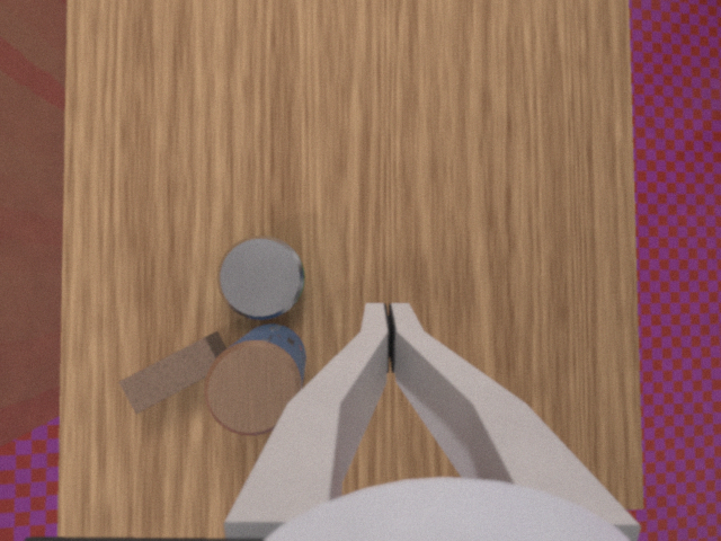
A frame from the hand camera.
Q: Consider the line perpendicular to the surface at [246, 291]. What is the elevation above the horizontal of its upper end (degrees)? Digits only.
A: 90
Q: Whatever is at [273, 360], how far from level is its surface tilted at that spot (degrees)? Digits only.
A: 0
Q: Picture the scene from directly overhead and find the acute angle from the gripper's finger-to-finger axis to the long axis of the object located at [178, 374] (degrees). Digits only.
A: 27
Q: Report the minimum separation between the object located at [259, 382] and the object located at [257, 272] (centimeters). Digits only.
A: 0.8
